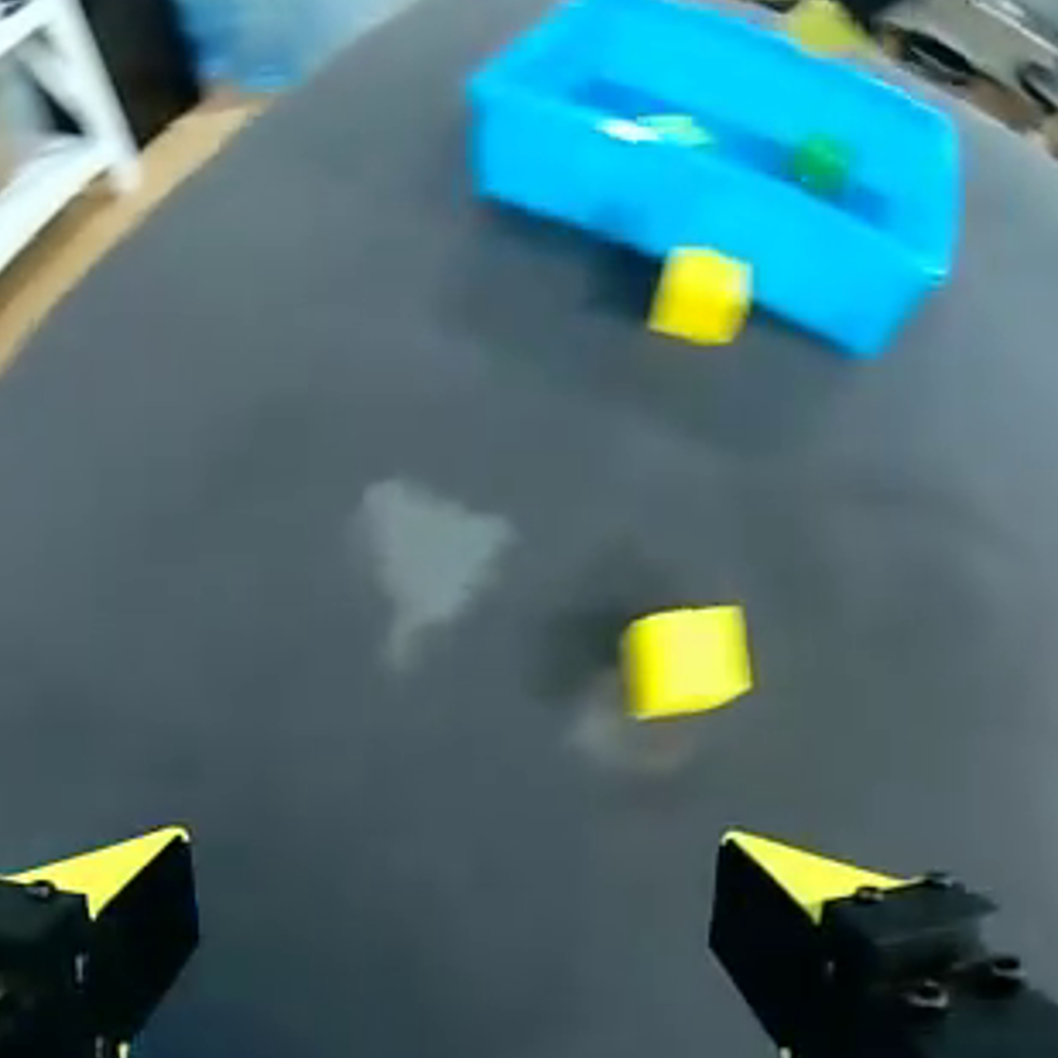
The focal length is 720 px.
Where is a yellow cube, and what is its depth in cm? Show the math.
Location: (686, 659)
Opposite edges: (681, 609), (692, 711)
Size in the image = √((692 − 681)² + (711 − 609)²) = 103 px
Real size ≈ 3.4 cm
Distance = focal length × real size ÷ size in the image = 720 × 3.4 ÷ 103 = 23.8 cm
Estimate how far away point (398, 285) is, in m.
0.32
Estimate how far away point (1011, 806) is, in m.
0.23
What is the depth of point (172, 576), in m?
0.28
